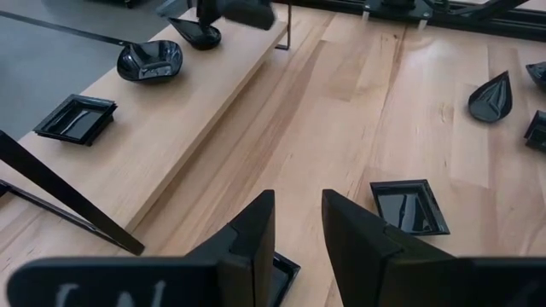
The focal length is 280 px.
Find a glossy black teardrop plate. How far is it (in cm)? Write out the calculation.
Position in the image: (490, 101)
Edge pixels: (484, 85), (504, 117)
Apparent size = √((504 - 484)² + (117 - 85)²) = 38 px
Actual size ≈ 5.3 cm
Depth = focal length × actual size / apparent size = 280 × 5.3 / 38 = 39.1 cm
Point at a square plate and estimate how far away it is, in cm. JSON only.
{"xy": [77, 122], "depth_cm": 31.7}
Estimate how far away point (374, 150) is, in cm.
34.6
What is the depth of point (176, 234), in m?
0.29
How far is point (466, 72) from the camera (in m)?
0.43
